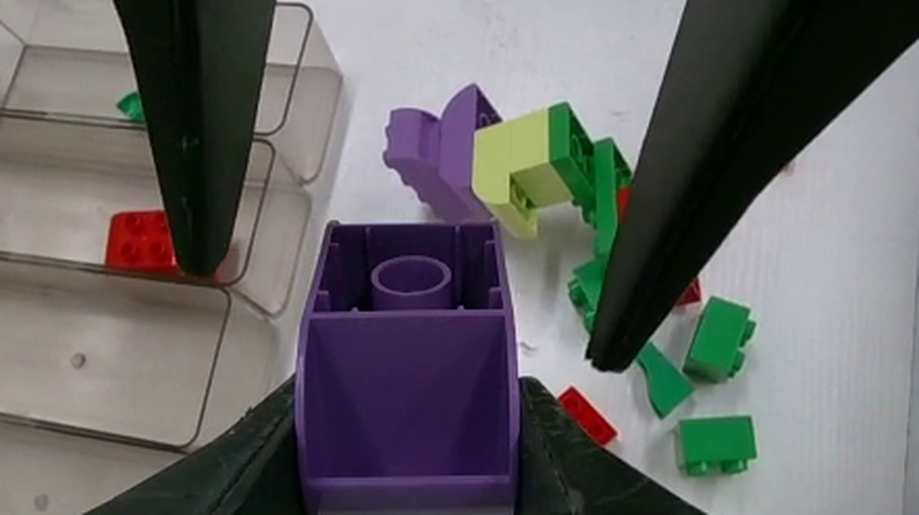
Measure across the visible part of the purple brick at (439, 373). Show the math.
Actual span ≈ 3.3 cm
Endpoints: (298, 373), (516, 373)
Apparent span = 516 − 298 = 218 px
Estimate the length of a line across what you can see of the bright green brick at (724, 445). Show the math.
Actual span ≈ 3.3 cm
Endpoints: (678, 445), (755, 445)
Apparent span = 755 − 678 = 77 px
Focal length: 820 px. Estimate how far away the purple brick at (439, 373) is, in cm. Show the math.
Depth = focal length × actual span / apparent span = 820 × 3.3 / 218 = 12.4 cm
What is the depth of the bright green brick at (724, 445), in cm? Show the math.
Depth = focal length × actual span / apparent span = 820 × 3.3 / 77 = 35.1 cm
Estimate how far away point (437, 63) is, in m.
0.471
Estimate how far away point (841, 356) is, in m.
0.387
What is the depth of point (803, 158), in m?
0.418
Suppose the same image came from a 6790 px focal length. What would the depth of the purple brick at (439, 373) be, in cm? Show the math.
Depth = focal length × actual span / apparent span = 6790 × 3.3 / 218 = 102.8 cm
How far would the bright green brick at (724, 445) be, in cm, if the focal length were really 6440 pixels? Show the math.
Depth = focal length × actual span / apparent span = 6440 × 3.3 / 77 = 276.0 cm
